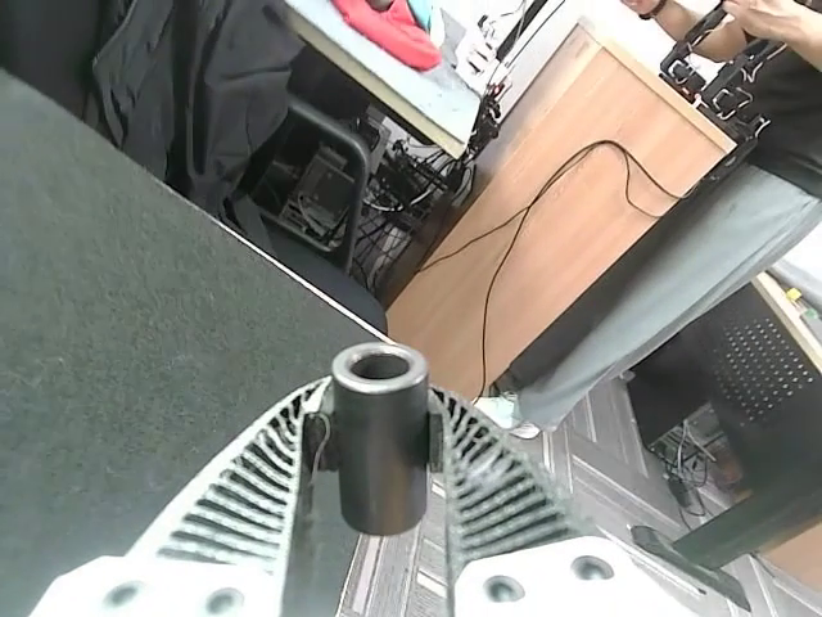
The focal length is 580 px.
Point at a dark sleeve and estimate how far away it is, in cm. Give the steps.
Pixel: (382, 482)
Endpoints: (376, 535), (380, 342)
Apparent size = sqrt((380 - 376)^2 + (535 - 342)^2) = 193 px
Physical size: about 4.2 cm
Depth = focal length * physical size / apparent size = 580 * 4.2 / 193 = 12.6 cm
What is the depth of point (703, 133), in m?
1.189
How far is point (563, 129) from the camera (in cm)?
121.5
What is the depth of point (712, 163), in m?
1.223
